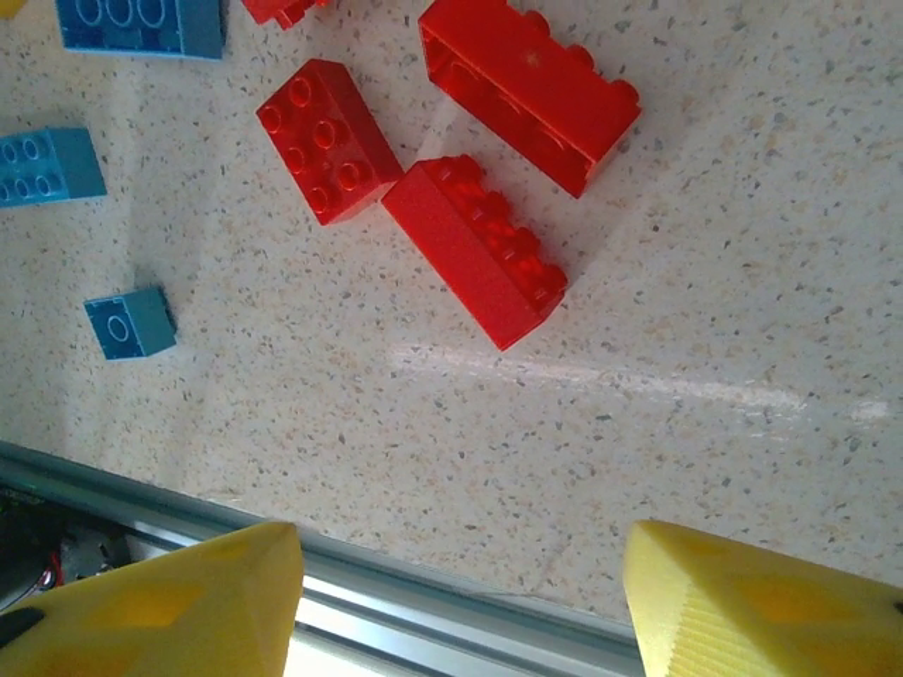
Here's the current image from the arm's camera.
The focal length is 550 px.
**If you swept your gaze across the photo from one side edge to the other, which edge, left or right, should you start from to reach the small blue brick at column 127, row 322 as late as possible? Return JSON.**
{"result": "right"}

**From the viewpoint of someone facing the lens, which side is the red legos on when compared to the small blue brick at column 127, row 322, left or right? Return JSON.**
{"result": "left"}

**With only the camera's flash as light, would the red legos receive more flash light than the small blue brick at column 127, row 322? Return JSON.**
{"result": "yes"}

